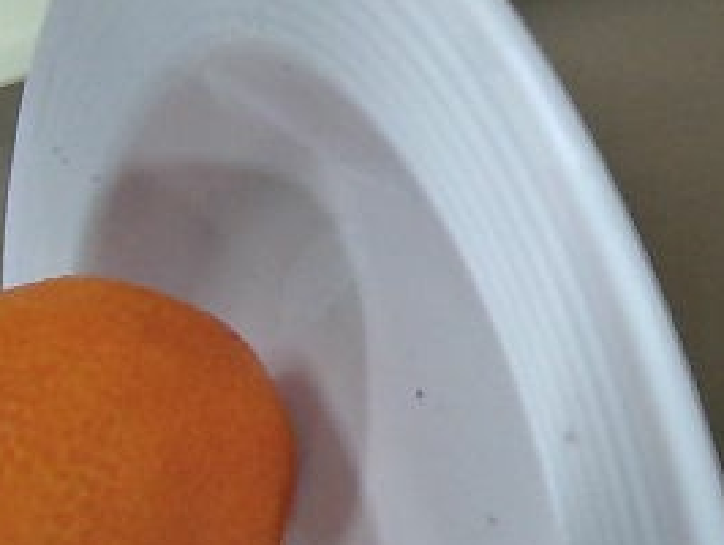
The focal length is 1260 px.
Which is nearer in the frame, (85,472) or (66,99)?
(85,472)

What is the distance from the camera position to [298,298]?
221 mm

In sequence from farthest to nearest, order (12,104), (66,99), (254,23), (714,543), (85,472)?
1. (12,104)
2. (66,99)
3. (85,472)
4. (254,23)
5. (714,543)

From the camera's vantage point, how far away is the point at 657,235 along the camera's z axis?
0.692ft

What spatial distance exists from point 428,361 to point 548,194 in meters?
0.07

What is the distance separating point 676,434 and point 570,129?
3.3 centimetres

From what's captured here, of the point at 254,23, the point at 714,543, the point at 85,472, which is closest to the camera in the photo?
the point at 714,543

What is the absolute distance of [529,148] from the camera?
0.13 meters

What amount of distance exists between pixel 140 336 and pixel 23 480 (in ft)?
0.10

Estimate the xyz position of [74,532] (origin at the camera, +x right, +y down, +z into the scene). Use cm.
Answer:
(-4.3, 3.9, 19.9)

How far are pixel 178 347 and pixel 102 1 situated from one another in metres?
0.06

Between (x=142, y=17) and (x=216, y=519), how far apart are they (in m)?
0.08

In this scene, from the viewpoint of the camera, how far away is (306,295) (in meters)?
0.22

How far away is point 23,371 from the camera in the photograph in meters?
0.21

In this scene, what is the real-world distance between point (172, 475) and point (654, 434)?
10.3 cm

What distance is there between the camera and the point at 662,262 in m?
0.21

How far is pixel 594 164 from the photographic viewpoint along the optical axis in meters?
0.13

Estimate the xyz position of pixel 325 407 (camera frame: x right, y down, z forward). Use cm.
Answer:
(-0.6, 2.4, 22.7)

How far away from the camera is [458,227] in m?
0.14

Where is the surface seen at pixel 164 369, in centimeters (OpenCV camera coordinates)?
(-3.3, 1.6, 21.7)

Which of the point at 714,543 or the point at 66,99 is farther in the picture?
the point at 66,99

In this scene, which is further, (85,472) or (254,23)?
(85,472)

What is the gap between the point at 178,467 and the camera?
0.21m
